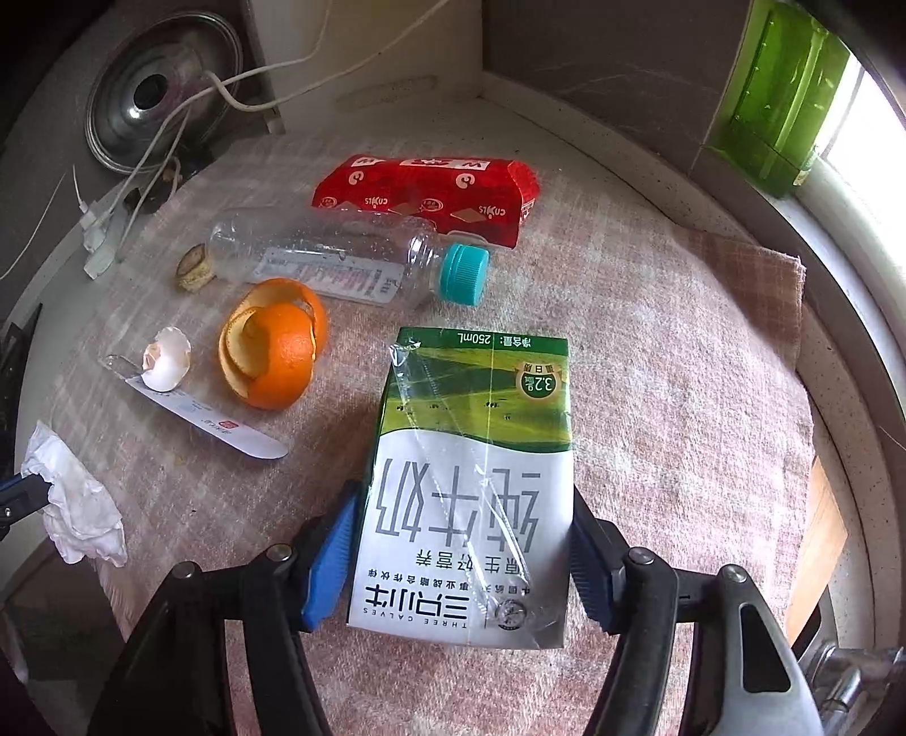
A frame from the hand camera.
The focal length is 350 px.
measured depth of the red snack wrapper at (479, 197) - 0.17 metres
viewer distance to the small carton at (464, 548) - 0.09 metres
object width the teal cap at (464, 272) - 0.02 metres
the teal cap at (464, 272) z distance from camera - 0.17 metres
